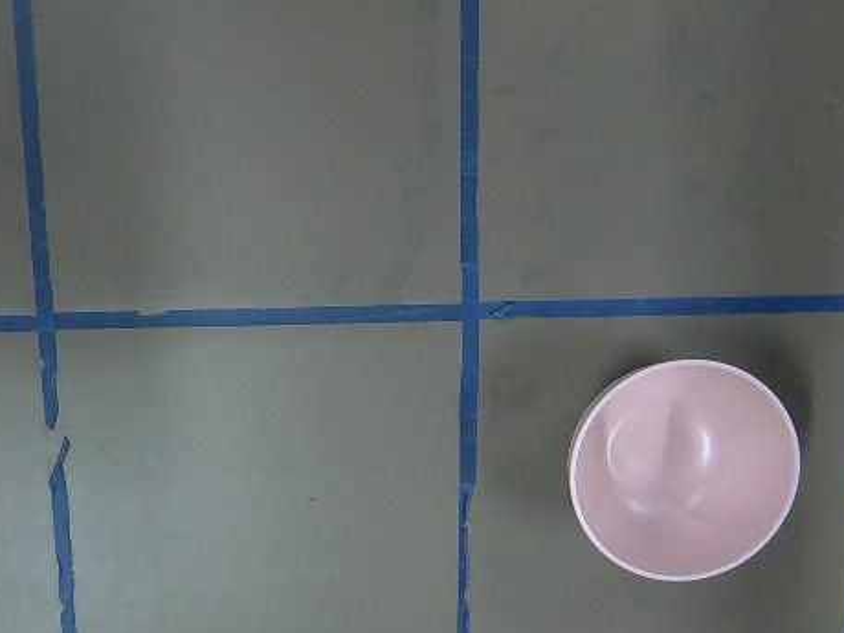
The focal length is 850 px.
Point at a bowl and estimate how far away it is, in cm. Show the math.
Position in the image: (683, 463)
Endpoints: (684, 360), (684, 580)
Size in pixels = 580 - 360 = 220 px
True size: about 11.9 cm
Depth = focal length * true size / size in pixels = 850 * 11.9 / 220 = 46.0 cm
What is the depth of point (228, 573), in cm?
51.7
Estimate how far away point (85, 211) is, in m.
0.480
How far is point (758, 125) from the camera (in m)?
0.465
